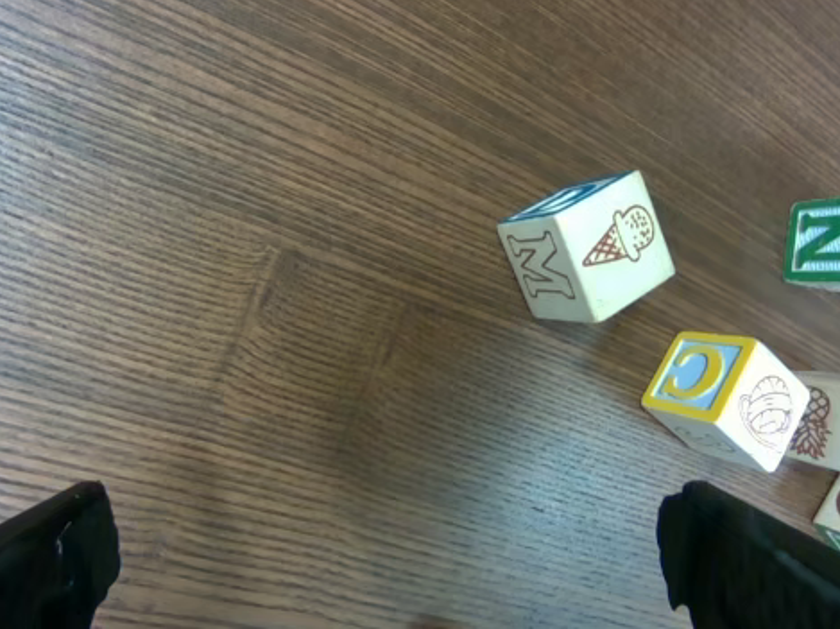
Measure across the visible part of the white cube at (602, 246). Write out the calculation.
Real size ≈ 3.9 cm
Edges: (520, 281), (658, 223)
Size in the image = √((658 − 520)² + (281 − 223)²) = 150 px
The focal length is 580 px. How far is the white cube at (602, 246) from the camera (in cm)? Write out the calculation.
Distance from the camera = focal length × real size ÷ size in the image = 580 × 3.9 ÷ 150 = 15.1 cm
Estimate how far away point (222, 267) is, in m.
0.14
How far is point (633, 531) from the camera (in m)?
0.19
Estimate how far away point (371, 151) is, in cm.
15.5
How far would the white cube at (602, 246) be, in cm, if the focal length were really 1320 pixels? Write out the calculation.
Distance from the camera = focal length × real size ÷ size in the image = 1320 × 3.9 ÷ 150 = 34.3 cm
